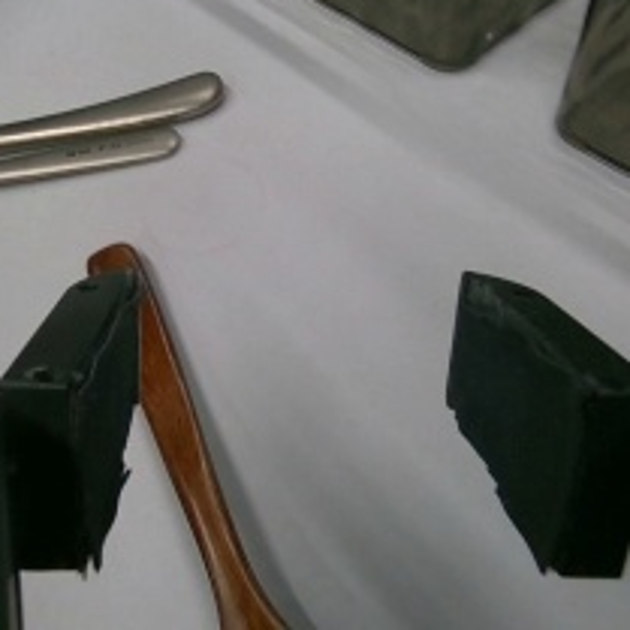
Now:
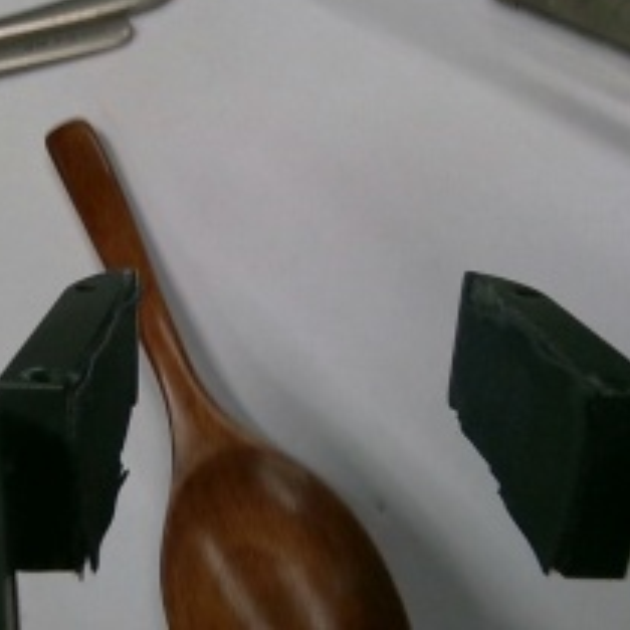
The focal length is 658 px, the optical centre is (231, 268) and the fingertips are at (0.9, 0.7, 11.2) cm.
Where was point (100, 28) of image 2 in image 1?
[146, 136]
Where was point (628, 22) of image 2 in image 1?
out of view
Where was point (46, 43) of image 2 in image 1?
[89, 148]
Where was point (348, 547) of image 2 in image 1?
out of view
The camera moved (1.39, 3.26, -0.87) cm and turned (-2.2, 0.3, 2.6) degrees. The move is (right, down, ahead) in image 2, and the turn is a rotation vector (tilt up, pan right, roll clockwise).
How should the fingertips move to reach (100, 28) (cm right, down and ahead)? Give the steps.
In image 1: (146, 136)
Lens distortion: small
Without the rotation = (146, 136) rotated by (2.2, -0.3, -2.6) degrees = (135, 114)
Disparity in y = 114 - 28 = 86 px
Pixels from centre = 114 - 268 = -154 px
Depth = (focal length * move down - pixels from centre * move ahead) / disparity = (658 * 3.26 - (-154) * (-0.87)) / 86 = (2145.08 - 133.98) / 86 = 2011.1 / 86 = 23.4 cm
Right of the camera = (x - centre x) * depth / focal length = (100 - 231) * 23.4 / 658 = -4.7 cm
Down from the camera = (y - centre y) * depth / focal length = (28 - 268) * 23.4 / 658 = -8.5 cm
Offset = (right, down, depth) - fingertips = (-4.7, -8.5, 23.4) - (0.9, 0.7, 11.2) = (-5.6, -9.2, 12.2) cm
Between the fingers? no
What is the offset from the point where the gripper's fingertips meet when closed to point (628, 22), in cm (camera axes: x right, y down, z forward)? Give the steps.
In image 1: out of view, so can't triangulate
Depth by eye: about 17.6 cm
Right of the camera = (x - centre x) * depth / focal length = (628 - 231) * 17.6 / 658 = 10.6 cm
Down from the camera = (y - centre y) * depth / focal length = (22 - 268) * 17.6 / 658 = -6.6 cm
Offset = (right, down, depth) - fingertips = (10.6, -6.6, 17.6) - (0.9, 0.7, 11.2) = (9.7, -7.3, 6.4) cm
Between the fingers? no
